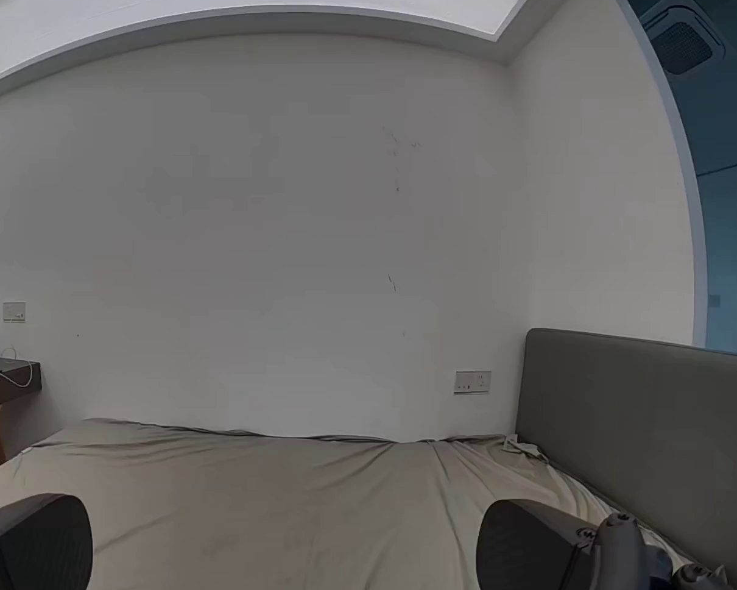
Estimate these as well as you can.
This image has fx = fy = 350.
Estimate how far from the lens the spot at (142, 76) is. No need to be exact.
Maybe 121 centimeters.

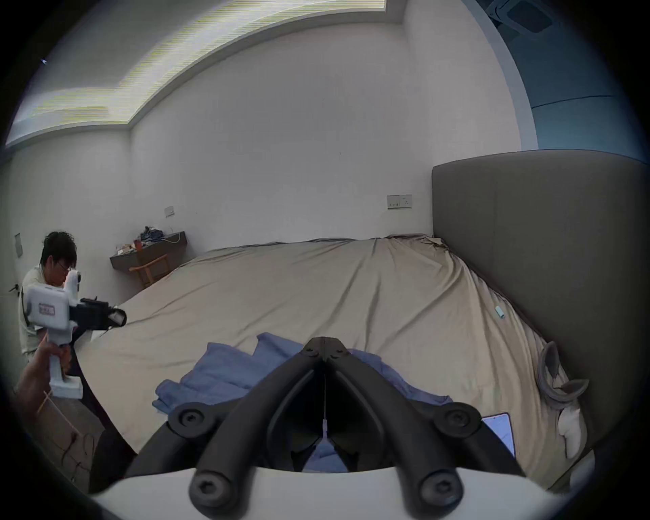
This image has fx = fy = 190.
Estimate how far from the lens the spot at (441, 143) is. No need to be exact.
Maybe 103 centimeters.

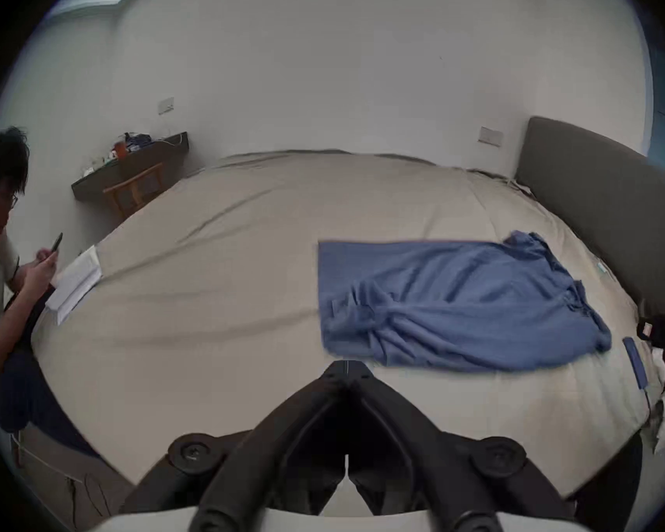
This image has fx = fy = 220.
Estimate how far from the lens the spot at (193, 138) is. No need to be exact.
Maybe 125 centimeters.

